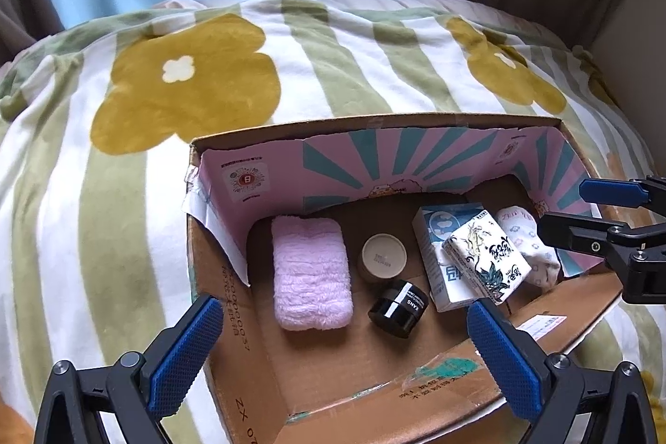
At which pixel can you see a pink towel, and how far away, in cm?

(309, 274), 18.8 centimetres

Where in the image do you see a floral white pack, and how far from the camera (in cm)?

(528, 244), 21.5 centimetres

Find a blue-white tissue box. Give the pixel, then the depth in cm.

(433, 248), 21.8 centimetres

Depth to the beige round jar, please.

Roughly 21.4 centimetres.

